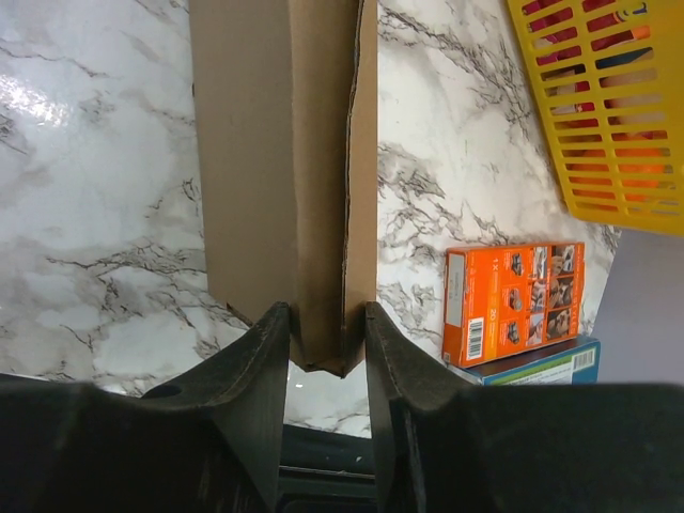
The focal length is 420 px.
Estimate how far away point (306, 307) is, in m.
0.14
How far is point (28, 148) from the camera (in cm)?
20.3
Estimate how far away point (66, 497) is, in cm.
3.5
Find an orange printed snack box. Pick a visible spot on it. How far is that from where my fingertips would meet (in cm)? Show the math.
Where the fingertips would meet: pixel (327, 314), depth ~ 14.9 cm
Orange printed snack box: pixel (511, 296), depth ~ 37.2 cm
Ahead = object depth - fingertip depth = 37.2 - 14.9 = 22.3 cm
Right of the fingertips ~ 15.4 cm
Down from the fingertips ~ 1.4 cm
Distance = sqrt(ahead**2 + right**2 + down**2) = sqrt(22.3**2 + 15.4**2 + 1.4**2) = 27.1 cm
